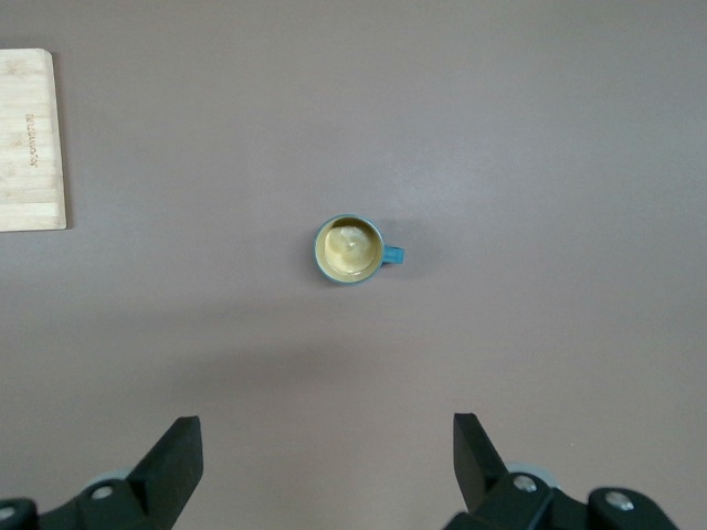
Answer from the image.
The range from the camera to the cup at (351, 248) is 57 cm.
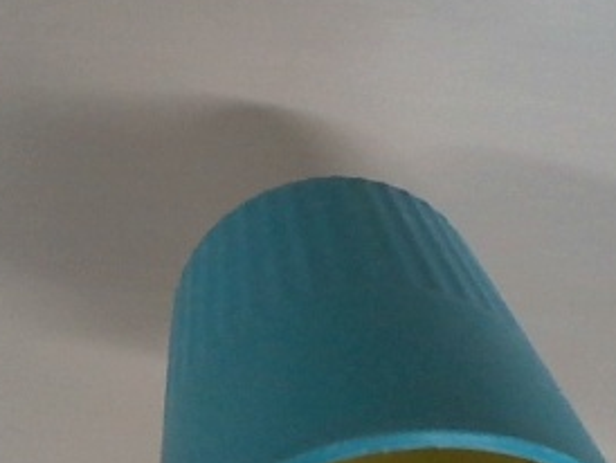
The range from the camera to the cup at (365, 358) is 13 cm.
